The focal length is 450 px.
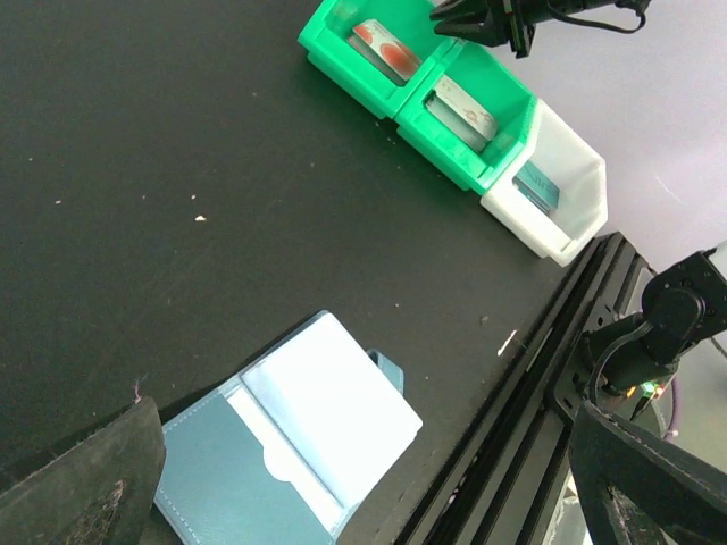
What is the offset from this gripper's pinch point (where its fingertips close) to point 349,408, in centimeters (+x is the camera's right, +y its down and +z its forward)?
(-1.0, 4.6, 17.0)

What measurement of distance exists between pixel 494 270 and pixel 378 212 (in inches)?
5.41

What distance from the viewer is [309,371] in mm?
265

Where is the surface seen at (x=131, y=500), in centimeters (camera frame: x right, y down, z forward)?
(-4.4, 4.3, 8.4)

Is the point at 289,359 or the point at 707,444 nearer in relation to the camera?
the point at 289,359

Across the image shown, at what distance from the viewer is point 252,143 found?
0.359 metres

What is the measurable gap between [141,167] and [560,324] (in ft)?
1.338

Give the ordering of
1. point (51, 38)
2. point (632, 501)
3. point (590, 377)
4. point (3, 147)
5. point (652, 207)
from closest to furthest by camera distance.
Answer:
point (632, 501), point (3, 147), point (51, 38), point (590, 377), point (652, 207)

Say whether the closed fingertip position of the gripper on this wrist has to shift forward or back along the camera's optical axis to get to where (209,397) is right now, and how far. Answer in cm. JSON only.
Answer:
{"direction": "forward", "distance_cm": 13.6}

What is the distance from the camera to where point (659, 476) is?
0.067 metres

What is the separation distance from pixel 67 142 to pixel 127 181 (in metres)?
0.041

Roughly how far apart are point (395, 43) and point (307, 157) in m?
0.254

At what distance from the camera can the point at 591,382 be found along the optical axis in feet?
1.348

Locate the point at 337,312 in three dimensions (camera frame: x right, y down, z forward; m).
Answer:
(-0.019, 0.027, 0.319)

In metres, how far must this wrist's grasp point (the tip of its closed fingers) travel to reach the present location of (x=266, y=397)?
0.167

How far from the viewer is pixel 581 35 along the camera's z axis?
592 mm

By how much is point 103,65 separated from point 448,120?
0.353 m

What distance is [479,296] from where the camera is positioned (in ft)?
1.358

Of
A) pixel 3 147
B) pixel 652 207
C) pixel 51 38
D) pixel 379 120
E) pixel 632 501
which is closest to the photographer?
pixel 632 501

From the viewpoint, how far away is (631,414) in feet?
1.447

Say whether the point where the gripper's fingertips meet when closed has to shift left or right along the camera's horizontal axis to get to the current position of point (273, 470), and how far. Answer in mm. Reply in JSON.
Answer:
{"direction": "left", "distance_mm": 48}

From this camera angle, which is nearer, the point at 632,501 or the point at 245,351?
the point at 632,501

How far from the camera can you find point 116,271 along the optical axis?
0.251 metres

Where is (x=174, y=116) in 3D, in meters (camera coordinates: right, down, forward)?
(-0.142, -0.119, 0.330)

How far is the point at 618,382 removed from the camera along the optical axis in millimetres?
413

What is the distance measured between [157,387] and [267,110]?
0.842 ft

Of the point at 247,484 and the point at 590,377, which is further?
the point at 590,377
